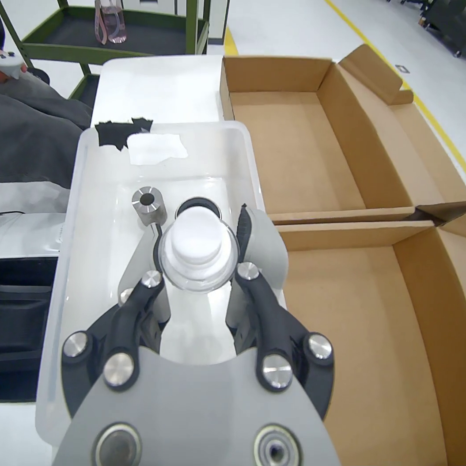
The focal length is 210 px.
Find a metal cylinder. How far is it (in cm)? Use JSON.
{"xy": [149, 204], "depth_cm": 27.5}
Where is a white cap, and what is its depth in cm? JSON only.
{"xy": [199, 251], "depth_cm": 9.2}
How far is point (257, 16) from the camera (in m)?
1.827
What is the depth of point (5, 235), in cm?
51.6
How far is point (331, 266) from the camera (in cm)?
28.4
